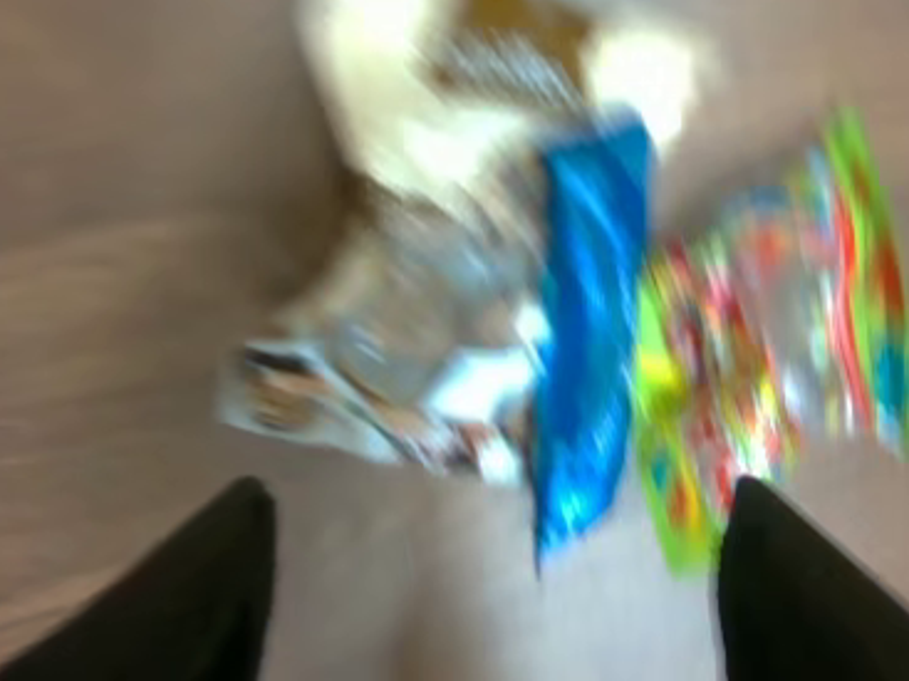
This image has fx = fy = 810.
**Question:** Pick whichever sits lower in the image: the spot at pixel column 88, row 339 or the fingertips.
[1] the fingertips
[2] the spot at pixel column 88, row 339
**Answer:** [1] the fingertips

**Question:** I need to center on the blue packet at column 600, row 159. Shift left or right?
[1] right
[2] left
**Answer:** [1] right

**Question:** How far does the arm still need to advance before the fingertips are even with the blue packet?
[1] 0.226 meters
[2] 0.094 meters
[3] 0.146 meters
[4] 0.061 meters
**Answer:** [1] 0.226 meters

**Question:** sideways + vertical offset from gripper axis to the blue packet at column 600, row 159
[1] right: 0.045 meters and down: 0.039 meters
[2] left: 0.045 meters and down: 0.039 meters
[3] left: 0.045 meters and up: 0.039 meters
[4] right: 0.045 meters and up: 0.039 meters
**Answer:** [1] right: 0.045 meters and down: 0.039 meters

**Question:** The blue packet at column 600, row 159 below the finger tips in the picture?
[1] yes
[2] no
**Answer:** [2] no

